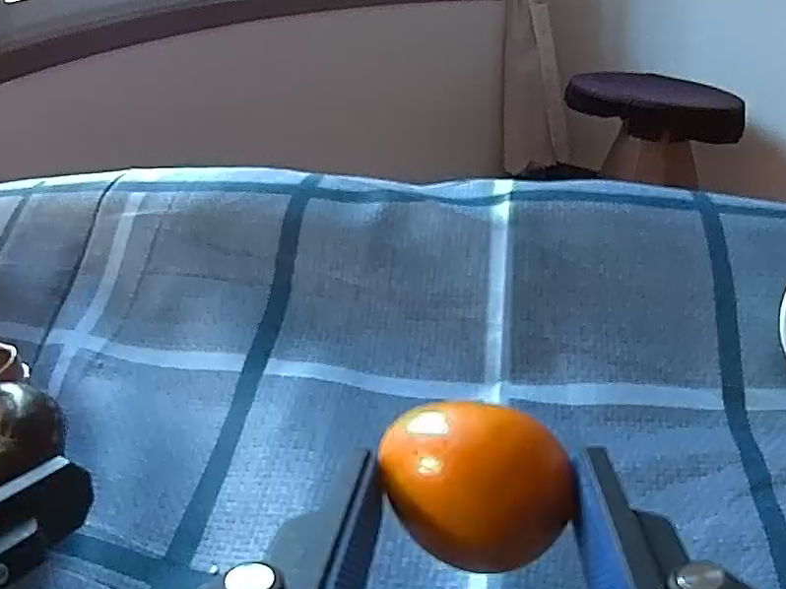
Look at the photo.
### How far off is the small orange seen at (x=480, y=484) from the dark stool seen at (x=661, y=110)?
73.1 in

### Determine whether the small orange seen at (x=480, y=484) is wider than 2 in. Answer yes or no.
no

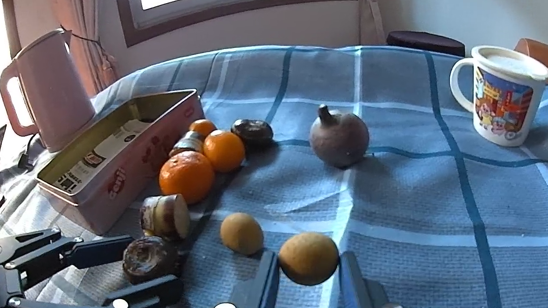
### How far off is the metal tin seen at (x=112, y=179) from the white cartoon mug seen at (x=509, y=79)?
15.1 in

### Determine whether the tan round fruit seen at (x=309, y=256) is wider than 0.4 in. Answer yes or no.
yes

